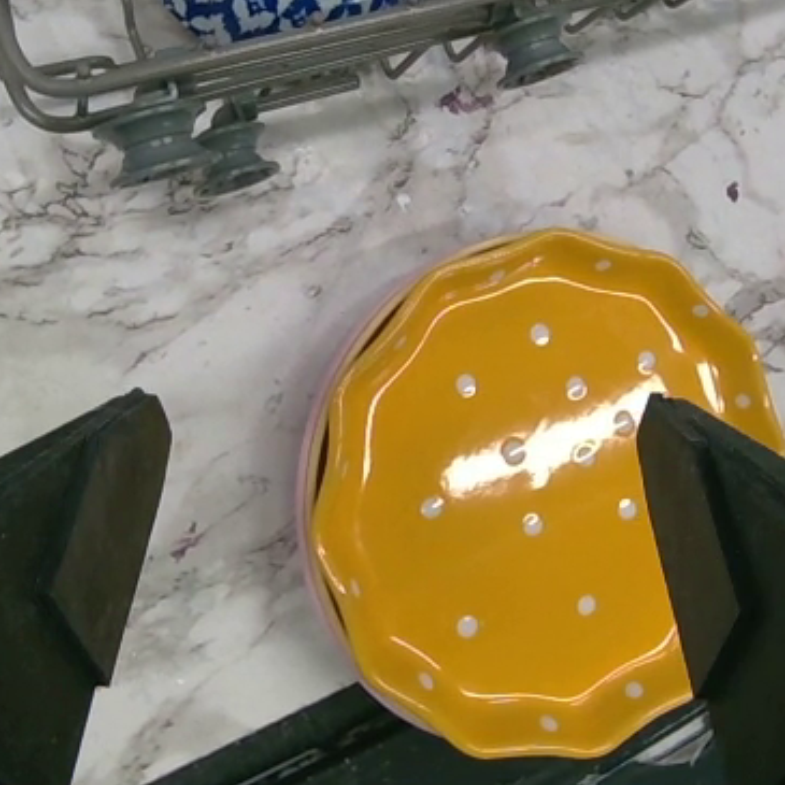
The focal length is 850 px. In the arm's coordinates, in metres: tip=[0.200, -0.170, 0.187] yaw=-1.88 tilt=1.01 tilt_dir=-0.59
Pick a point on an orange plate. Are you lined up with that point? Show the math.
Orange plate: at (482, 532)
Spot straight below the gripper: (230, 395)
Error right in the image ≈ 0.089 m
Error up in the image ≈ -0.052 m
Image right, in the arm's axes = (cos(yaw), sin(yaw)) = (cos(-1.88), sin(-1.88)) = (-0.304, -0.953)
Image up, in the arm's axes = (-sin(yaw), cos(yaw)) = (0.953, -0.304)
Move = error right × image right + error up × image up = 0.089 × (-0.304, -0.953) + (-0.052) × (0.953, -0.304) = (-0.077, -0.069) m
New position = tip + move = (0.200, -0.170) + (-0.077, -0.069) = (0.123, -0.239) m
Distance to move = √((-0.077)² + (-0.069)²) = 0.103 m
Lined up (within 0.02 m)? 0.103 ≥ 0.02, so no
